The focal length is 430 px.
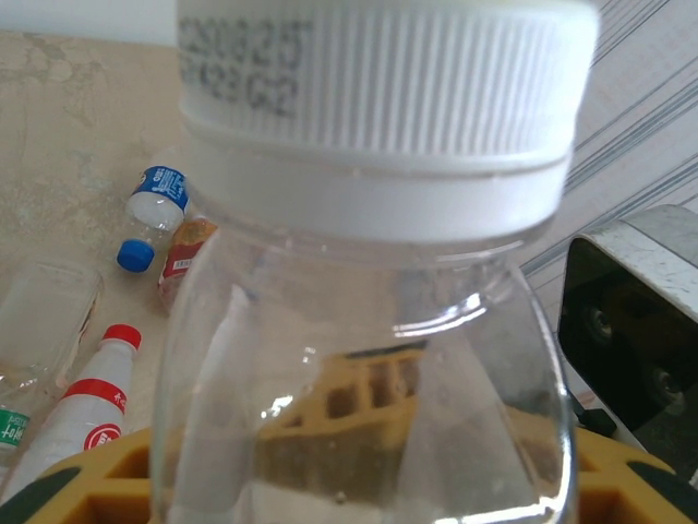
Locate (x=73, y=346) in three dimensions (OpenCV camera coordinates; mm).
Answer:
(-204, 66, 316)

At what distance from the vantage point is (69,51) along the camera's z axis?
1.773 feet

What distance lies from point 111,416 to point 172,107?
17.54 inches

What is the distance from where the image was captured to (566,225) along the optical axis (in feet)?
2.044

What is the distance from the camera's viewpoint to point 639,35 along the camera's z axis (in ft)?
1.696

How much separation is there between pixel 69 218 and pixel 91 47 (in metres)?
0.293

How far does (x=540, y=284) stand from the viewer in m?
0.667

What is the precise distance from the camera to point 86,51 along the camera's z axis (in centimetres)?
55.9

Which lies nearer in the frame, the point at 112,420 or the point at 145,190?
the point at 112,420

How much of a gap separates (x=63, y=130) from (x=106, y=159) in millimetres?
53

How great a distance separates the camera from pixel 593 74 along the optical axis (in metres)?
0.554

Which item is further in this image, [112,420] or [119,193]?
[119,193]

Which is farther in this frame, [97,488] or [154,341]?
[154,341]

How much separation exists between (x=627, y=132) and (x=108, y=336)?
64.6 cm

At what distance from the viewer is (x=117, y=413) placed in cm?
31.7

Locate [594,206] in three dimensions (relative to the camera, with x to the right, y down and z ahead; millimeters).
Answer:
(354, -74, 596)

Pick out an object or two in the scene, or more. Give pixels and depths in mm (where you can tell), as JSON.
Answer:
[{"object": "clear bottle", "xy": [360, 328]}, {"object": "red-capped bottle", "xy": [93, 409], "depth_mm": 304}]

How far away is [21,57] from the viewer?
1.611ft
